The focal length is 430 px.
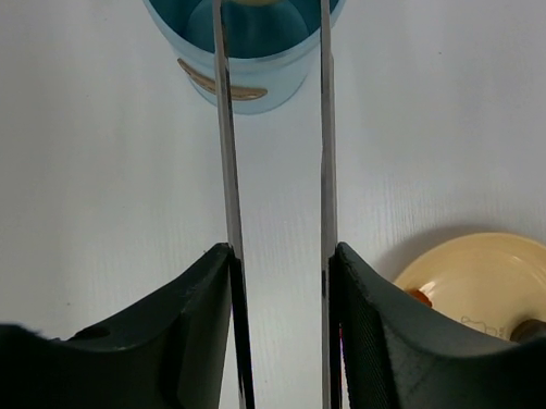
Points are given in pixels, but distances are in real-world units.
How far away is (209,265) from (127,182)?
0.822 feet

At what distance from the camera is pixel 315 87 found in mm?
351

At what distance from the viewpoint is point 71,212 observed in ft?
1.140

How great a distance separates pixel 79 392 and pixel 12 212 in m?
0.351

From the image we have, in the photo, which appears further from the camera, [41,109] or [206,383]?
[41,109]

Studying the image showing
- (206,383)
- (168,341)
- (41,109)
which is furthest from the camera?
(41,109)

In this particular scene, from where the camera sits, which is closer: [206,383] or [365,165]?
[206,383]

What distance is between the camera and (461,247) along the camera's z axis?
346 mm

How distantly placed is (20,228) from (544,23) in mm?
474

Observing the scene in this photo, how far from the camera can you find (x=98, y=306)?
1.155ft

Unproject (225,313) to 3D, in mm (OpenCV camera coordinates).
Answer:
(-15, 34, 134)

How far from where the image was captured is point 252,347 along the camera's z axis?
360mm

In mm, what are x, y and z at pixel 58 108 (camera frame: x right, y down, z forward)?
(-174, -78, 343)

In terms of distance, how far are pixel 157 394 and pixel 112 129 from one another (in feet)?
1.025

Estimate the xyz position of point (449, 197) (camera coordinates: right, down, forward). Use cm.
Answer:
(15.1, -0.6, 36.1)

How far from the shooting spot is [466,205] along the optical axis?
0.362m

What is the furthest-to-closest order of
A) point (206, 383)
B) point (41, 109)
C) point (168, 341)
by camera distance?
point (41, 109)
point (206, 383)
point (168, 341)

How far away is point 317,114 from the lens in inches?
13.87

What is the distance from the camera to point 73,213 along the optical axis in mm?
347

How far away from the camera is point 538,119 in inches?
14.20

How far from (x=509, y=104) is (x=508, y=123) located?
1.6cm

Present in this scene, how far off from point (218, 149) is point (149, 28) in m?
0.112
